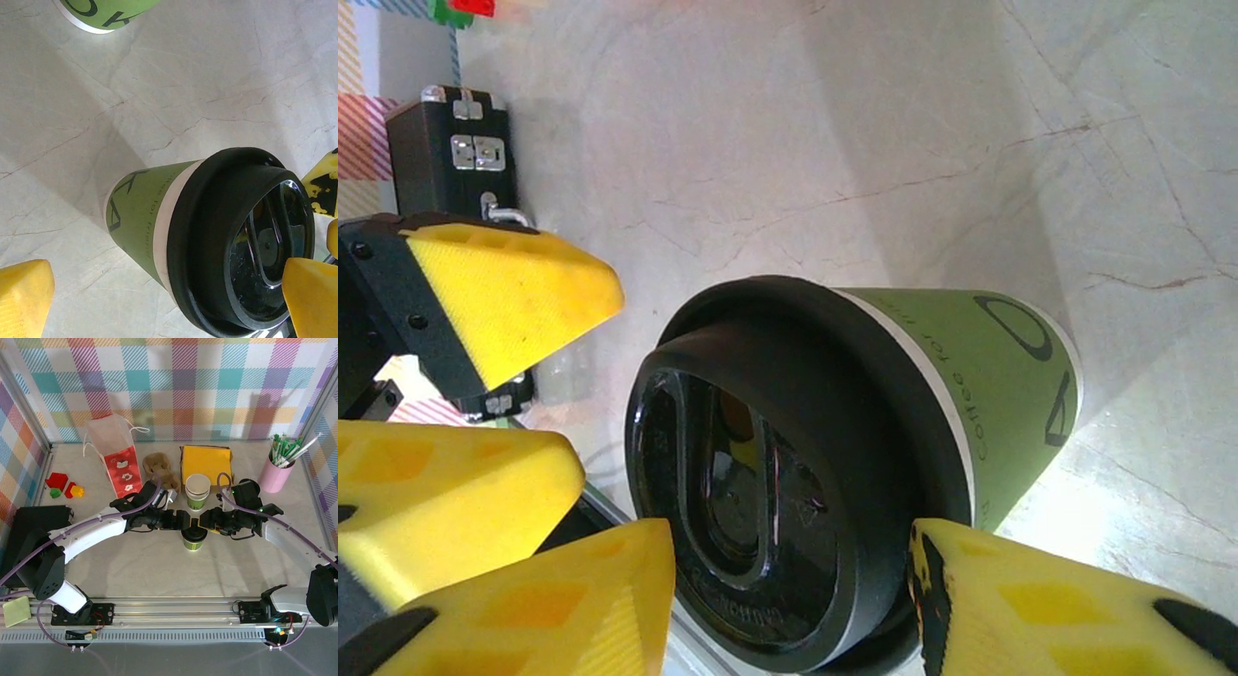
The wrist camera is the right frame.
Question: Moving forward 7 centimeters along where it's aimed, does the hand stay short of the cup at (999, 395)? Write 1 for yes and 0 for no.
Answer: 0

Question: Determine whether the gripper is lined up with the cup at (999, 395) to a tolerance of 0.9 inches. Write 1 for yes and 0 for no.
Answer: 0

